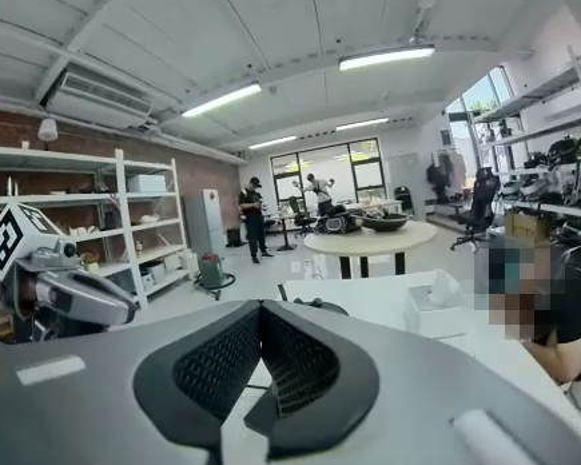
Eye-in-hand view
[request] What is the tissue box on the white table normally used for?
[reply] It holds tissues so they can be pulled out one at a time.
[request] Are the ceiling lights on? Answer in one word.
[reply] Yes
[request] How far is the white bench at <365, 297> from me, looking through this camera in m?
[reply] That's 0.63 meters.
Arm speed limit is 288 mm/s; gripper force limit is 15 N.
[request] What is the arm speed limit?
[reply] 288 mm/s
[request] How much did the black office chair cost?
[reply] Can't tell from the photo.
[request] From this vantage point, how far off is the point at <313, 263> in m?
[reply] Around 3.35 meters.
